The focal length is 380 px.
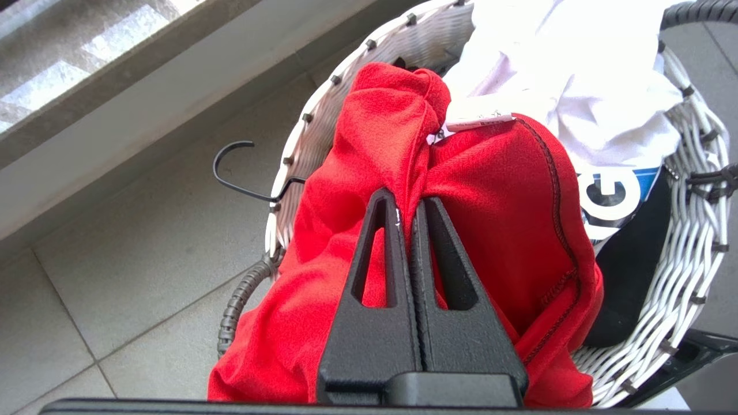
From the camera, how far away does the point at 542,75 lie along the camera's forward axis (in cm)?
29.0

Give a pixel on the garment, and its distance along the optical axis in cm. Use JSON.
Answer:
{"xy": [357, 173], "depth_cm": 15.1}

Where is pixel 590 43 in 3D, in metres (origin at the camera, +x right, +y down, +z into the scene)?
(0.168, -0.126, 0.278)

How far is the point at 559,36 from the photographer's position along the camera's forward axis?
0.285 m

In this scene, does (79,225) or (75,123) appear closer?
(75,123)

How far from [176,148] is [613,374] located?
669 millimetres

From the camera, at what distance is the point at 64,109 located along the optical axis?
401mm

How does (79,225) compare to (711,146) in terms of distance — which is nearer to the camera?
(711,146)

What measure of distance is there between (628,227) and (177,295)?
67.6 cm

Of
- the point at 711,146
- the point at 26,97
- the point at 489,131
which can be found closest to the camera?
the point at 489,131

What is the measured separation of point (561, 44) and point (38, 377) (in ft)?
3.103

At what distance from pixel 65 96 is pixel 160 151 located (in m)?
0.228

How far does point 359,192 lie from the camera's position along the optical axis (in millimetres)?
150

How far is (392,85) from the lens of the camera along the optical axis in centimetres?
15.6

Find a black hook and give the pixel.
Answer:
(215, 170)

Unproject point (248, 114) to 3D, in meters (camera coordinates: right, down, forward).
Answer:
(-0.207, -0.170, 0.662)

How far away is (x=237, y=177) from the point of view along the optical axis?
26.14 inches

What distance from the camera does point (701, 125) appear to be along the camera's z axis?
10.88 inches

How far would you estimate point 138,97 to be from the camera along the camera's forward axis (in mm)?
447
